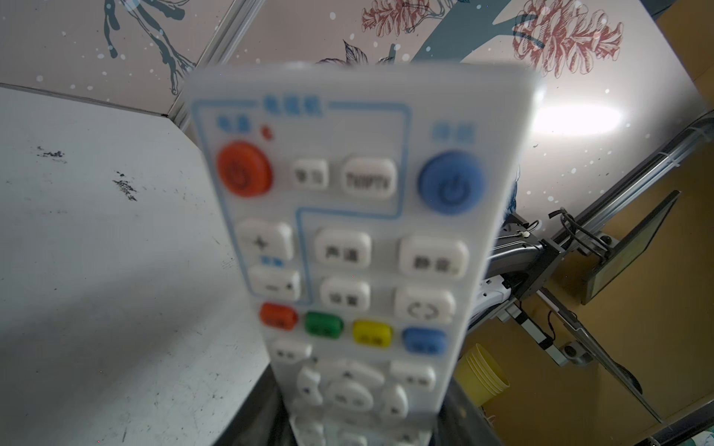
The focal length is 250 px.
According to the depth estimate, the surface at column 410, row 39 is 61.7 cm from the camera.
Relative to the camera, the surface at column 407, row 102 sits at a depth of 3.5 cm.
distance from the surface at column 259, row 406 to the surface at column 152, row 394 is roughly 31.5 cm
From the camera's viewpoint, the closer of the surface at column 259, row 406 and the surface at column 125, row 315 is the surface at column 259, row 406.
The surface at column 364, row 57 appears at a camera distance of 64.2 cm.
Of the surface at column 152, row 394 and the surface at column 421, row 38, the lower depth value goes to the surface at column 152, row 394.
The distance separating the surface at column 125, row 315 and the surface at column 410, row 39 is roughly 73.4 cm.
